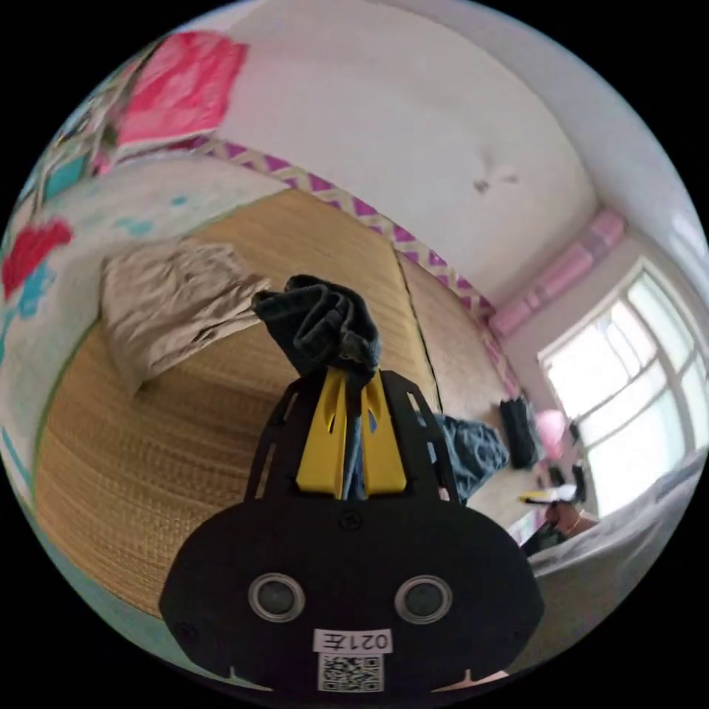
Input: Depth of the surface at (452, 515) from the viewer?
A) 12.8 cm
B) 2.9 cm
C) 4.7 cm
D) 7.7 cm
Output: C)
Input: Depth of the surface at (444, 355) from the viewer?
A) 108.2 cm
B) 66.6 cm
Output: A)
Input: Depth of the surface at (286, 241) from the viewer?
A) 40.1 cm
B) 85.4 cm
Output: B)
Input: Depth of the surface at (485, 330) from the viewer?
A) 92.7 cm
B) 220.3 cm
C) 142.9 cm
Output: B)
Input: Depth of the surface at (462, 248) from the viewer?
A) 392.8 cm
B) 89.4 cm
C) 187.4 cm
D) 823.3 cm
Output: C)
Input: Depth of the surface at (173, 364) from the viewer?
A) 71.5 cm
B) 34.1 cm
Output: B)
